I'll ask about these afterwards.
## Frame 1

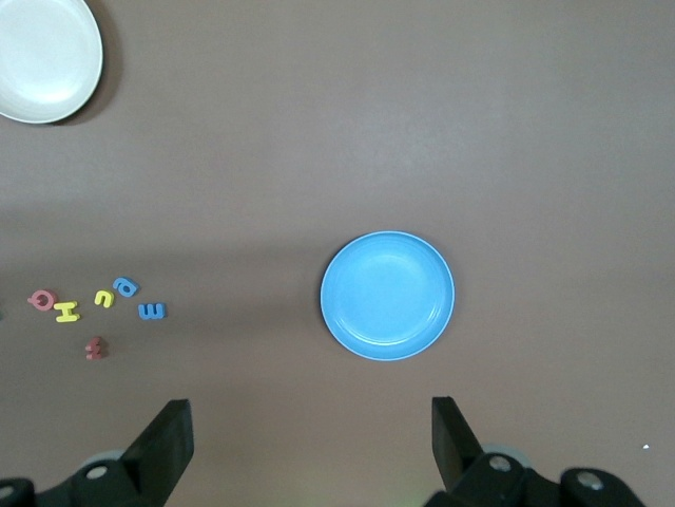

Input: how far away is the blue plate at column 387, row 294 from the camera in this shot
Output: 62.1 centimeters.
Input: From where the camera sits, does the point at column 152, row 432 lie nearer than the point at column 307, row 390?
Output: Yes.
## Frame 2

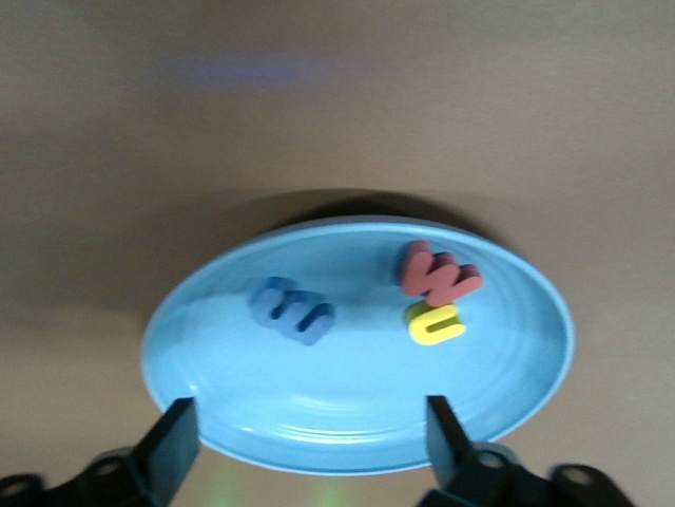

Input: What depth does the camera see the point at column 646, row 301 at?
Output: 19.8 centimeters.
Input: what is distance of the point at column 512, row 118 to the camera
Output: 13.7 centimeters.
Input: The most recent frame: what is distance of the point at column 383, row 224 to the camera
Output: 13.1 centimeters.
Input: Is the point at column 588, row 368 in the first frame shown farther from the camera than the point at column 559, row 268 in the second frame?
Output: Yes.
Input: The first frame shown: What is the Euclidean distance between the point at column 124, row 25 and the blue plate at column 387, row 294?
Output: 53.4 centimeters.
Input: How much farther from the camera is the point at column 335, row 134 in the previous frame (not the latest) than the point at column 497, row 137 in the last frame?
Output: 44.5 centimeters.
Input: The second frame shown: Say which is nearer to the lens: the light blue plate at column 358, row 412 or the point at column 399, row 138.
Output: The point at column 399, row 138.
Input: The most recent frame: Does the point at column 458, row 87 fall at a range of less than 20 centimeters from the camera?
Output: Yes.
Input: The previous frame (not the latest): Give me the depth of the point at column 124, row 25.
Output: 56.0 centimeters.
